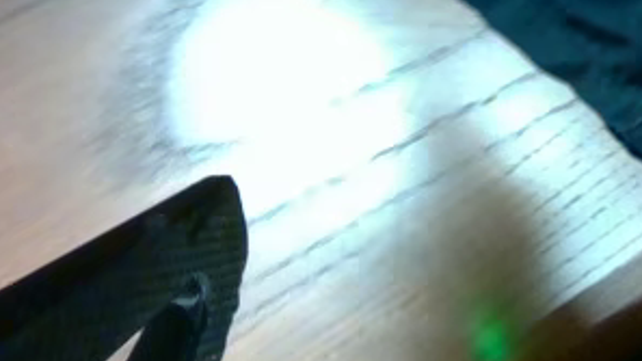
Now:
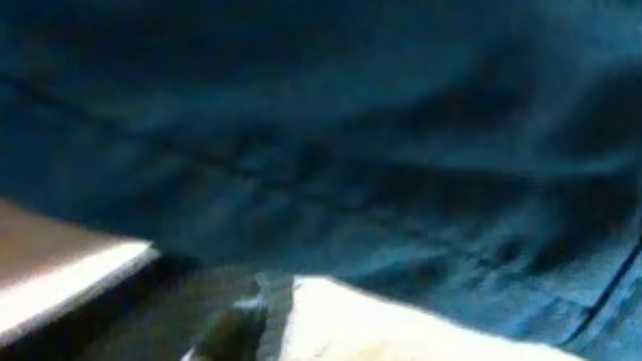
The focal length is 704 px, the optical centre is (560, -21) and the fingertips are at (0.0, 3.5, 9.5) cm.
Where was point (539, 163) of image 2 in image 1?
[637, 32]
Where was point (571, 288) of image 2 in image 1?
out of view
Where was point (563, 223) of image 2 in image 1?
out of view
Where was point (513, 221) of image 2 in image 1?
[621, 54]
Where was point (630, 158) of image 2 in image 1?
out of view
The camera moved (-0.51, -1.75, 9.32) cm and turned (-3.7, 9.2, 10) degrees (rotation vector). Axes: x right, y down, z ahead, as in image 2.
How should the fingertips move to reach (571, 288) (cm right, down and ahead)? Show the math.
In image 1: out of view, so can't triangulate
Depth ≈ 8.5 cm
Right of the camera = (x − centre x) × depth / focal length = (571 − 560) × 8.5 / 704 = 0.1 cm
Down from the camera = (y − centre y) × depth / focal length = (288 − (-21)) × 8.5 / 704 = 3.7 cm
From the fingertips = (right, down, depth) − fingertips = (0.1, 3.7, 8.5) − (0.0, 3.5, 9.5) = (0.1, 0.2, -1.0) cm
If I closed now, would that point be between the fingertips? yes
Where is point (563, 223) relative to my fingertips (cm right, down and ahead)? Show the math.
In image 1: out of view, so can't triangulate
Depth ≈ 8.3 cm
Right of the camera = (x − centre x) × depth / focal length = (563 − 560) × 8.3 / 704 = 0.0 cm
Down from the camera = (y − centre y) × depth / focal length = (223 − (-21)) × 8.3 / 704 = 2.9 cm
From the fingertips = (right, down, depth) − fingertips = (0.0, 2.9, 8.3) − (0.0, 3.5, 9.5) = (0.0, -0.6, -1.2) cm
If I closed now, would that point be between the fingertips? maybe
